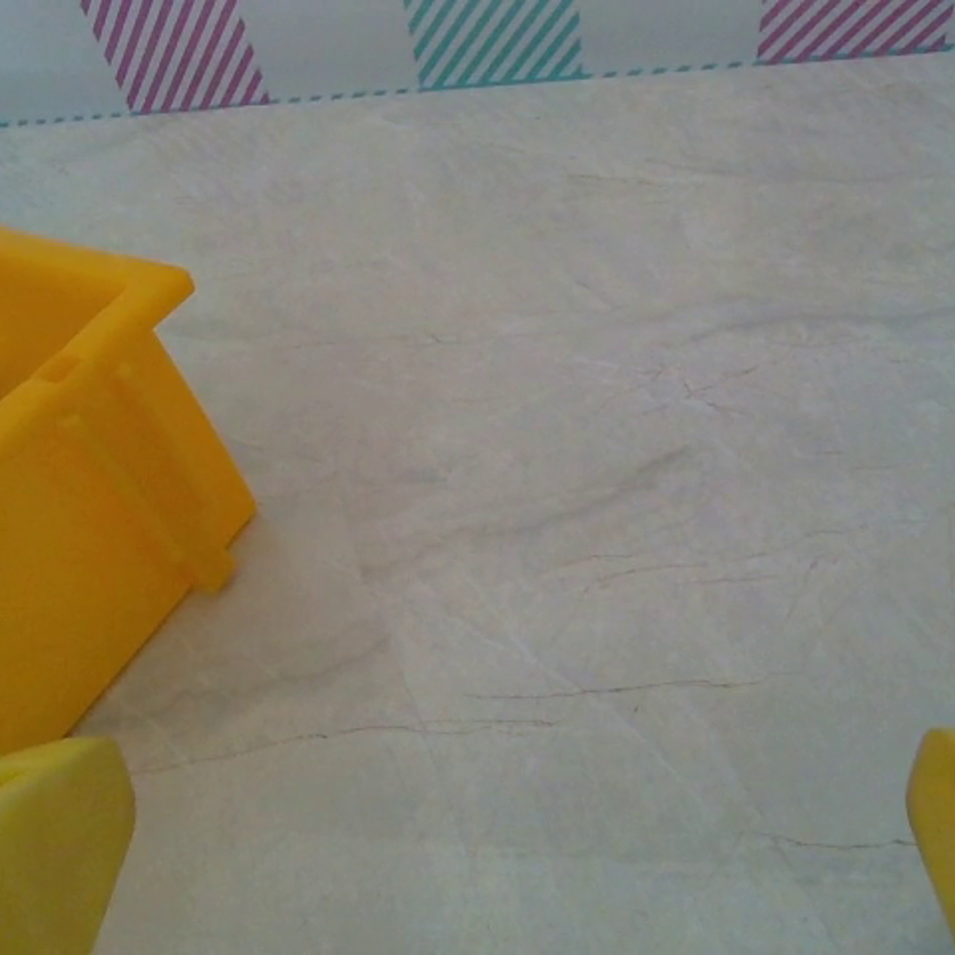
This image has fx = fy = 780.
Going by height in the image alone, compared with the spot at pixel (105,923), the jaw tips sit higher.
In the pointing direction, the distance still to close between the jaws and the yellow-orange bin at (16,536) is 6.1 cm.
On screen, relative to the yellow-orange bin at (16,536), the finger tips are lower.
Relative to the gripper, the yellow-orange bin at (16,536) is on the left.
